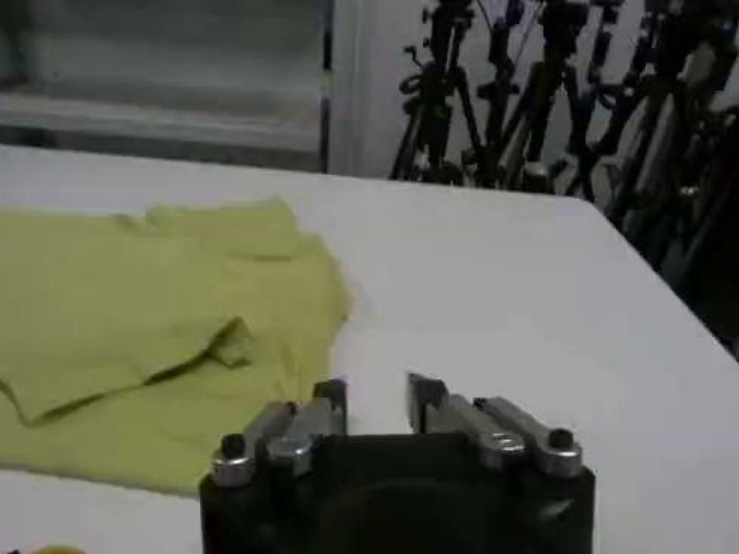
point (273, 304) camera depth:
40.7 cm
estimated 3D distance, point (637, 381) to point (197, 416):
30.7 cm
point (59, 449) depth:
26.7 cm
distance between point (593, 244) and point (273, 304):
38.1 cm
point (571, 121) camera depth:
126.4 cm
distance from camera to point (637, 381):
36.2 cm
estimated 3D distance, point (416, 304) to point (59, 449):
27.4 cm
